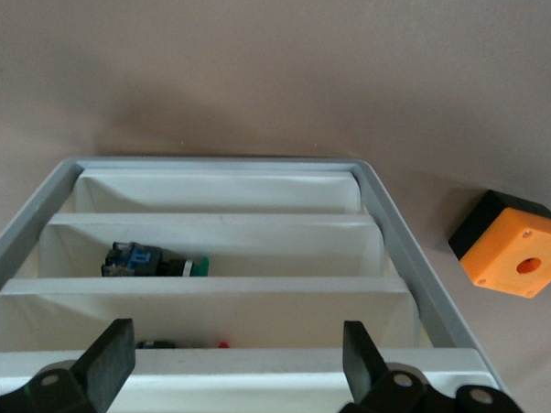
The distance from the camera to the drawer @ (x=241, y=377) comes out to 16 centimeters.
